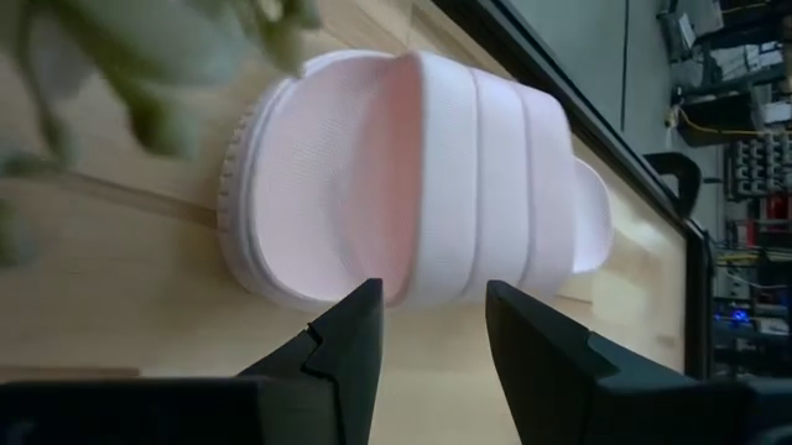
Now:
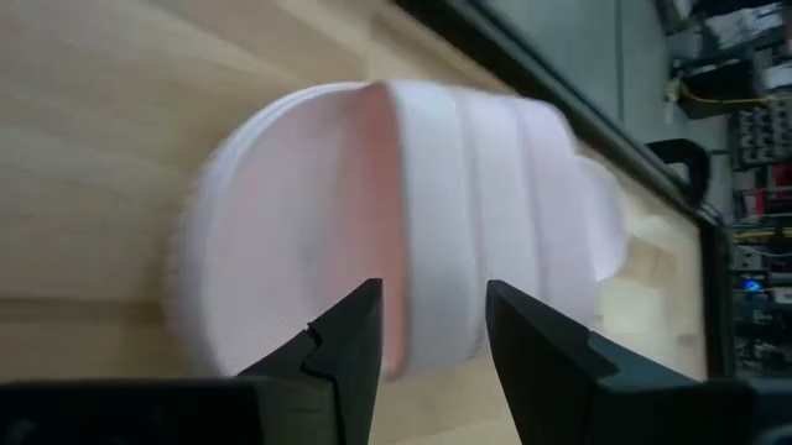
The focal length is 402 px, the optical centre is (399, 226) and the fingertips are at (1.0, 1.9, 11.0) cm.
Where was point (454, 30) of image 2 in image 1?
[480, 26]
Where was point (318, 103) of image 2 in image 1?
[355, 64]
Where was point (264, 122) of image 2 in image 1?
[306, 74]
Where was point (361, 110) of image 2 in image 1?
[391, 77]
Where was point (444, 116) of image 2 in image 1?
[463, 90]
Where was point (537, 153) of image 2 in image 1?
[536, 135]
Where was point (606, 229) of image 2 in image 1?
[593, 222]
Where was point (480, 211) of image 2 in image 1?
[483, 179]
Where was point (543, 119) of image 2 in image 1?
[544, 105]
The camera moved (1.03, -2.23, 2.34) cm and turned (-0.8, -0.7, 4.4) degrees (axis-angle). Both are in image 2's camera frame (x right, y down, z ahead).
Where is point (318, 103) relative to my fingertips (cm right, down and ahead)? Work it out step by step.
Same point in image 1: (355, 64)
Lens distortion: small
With the camera's turn undone = (355, 64) rotated by (0.8, 0.7, -4.4) degrees = (347, 61)
Disparity in y = 61 - 103 = -42 px
Pixels from centre = 61 - 226 = -165 px
Depth = (focal length * move down - pixels from centre * move ahead) / disparity = (402 * (-2.23) - (-165) * 2.34) / (-42) = (-896.46 - (-386.1)) / (-42) = -510.36 / (-42) = 12.2 cm
Right of the camera = (x - centre x) * depth / focal length = (318 - 399) * 12.2 / 402 = -2.5 cm
Down from the camera = (y - centre y) * depth / focal length = (103 - 226) * 12.2 / 402 = -3.7 cm
From the fingertips = (right, down, depth) - fingertips = (-2.5, -3.7, 12.2) - (1.0, 1.9, 11.0) = (-3.5, -5.6, 1.2) cm
Between the fingers? no
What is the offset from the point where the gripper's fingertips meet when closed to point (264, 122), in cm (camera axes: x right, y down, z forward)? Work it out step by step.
Same point in image 1: (306, 74)
Lens distortion: small
With the camera's turn undone = (306, 74) rotated by (0.8, 0.7, -4.4) degrees = (299, 75)
Disparity in y = 75 - 122 = -47 px
Pixels from centre = 75 - 226 = -151 px
Depth = (focal length * move down - pixels from centre * move ahead) / disparity = (402 * (-2.23) - (-151) * 2.34) / (-47) = (-896.46 - (-353.34)) / (-47) = -543.12 / (-47) = 11.6 cm
Right of the camera = (x - centre x) * depth / focal length = (264 - 399) * 11.6 / 402 = -3.9 cm
Down from the camera = (y - centre y) * depth / focal length = (122 - 226) * 11.6 / 402 = -3.0 cm
From the fingertips = (right, down, depth) - fingertips = (-3.9, -3.0, 11.6) - (1.0, 1.9, 11.0) = (-4.9, -4.9, 0.6) cm
Between the fingers? no
